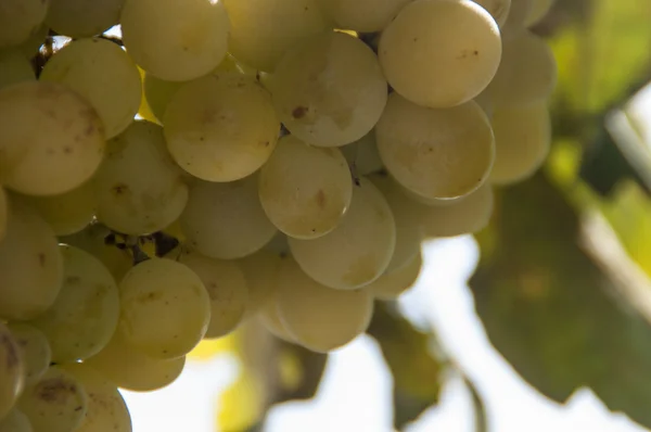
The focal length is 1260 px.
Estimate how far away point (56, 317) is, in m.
0.196
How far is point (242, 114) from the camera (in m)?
0.200
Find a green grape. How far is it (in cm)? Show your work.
Pixel: (80, 308)
Edges: (71, 360), (90, 254)
Size in the image = √((90 - 71)² + (360 - 254)²) = 108 px
True size ≈ 1.7 cm
Depth = focal length · true size / size in the image = 1260 · 1.7 / 108 = 19.8 cm
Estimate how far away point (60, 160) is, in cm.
18.2
